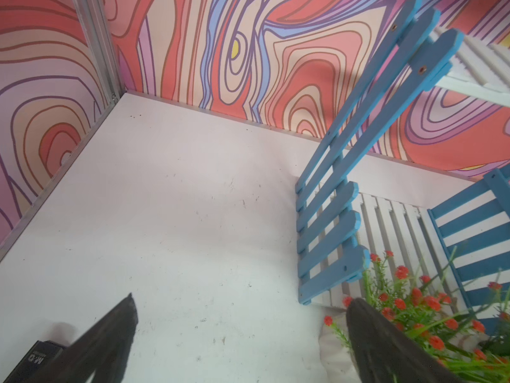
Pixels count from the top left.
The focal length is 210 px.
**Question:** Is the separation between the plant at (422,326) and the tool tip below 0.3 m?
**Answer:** Yes

